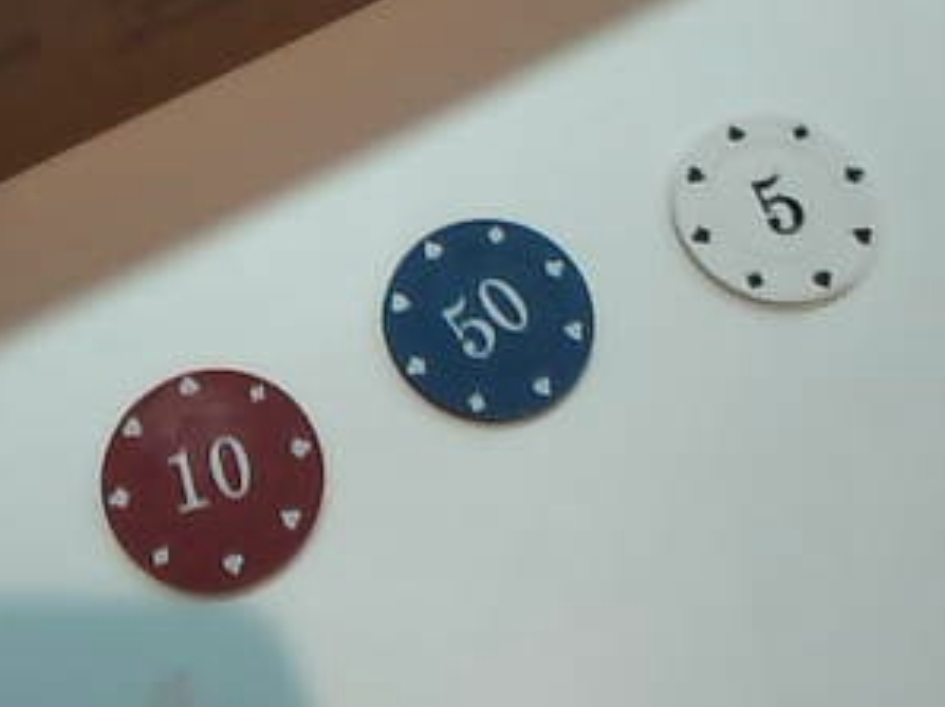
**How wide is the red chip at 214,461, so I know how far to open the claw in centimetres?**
I'd say 3.8 cm.

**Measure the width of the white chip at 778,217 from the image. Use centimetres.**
Maybe 3.8 cm.

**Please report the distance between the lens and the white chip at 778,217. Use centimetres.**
That's 27.2 cm.

